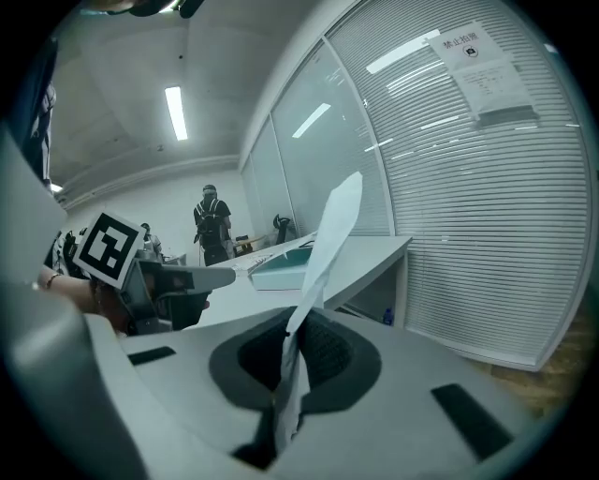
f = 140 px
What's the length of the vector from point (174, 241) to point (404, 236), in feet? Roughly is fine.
14 ft
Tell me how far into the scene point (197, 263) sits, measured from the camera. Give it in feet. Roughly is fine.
10 ft
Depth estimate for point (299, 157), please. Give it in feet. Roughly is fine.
4 ft
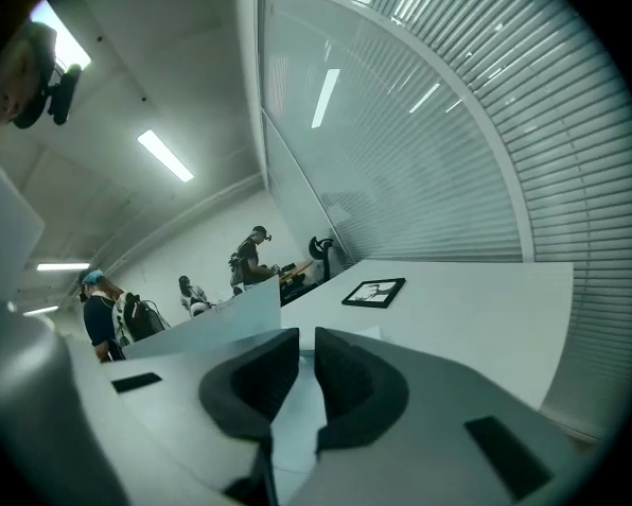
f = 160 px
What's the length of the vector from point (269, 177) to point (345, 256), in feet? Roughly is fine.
7 ft
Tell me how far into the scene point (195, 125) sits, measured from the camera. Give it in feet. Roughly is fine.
5 ft
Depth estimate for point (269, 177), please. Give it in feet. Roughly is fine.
8 ft
